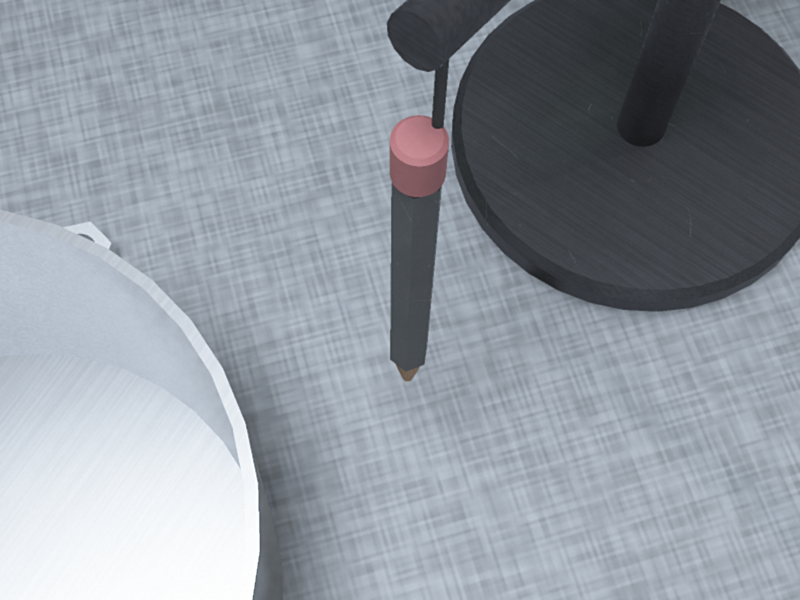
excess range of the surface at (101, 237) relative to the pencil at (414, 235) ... 5.8 inches
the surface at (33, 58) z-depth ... 16.3 inches
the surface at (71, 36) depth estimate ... 16.5 inches
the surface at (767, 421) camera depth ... 14.2 inches
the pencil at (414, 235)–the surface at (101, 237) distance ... 7.1 inches
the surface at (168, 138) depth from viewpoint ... 15.8 inches
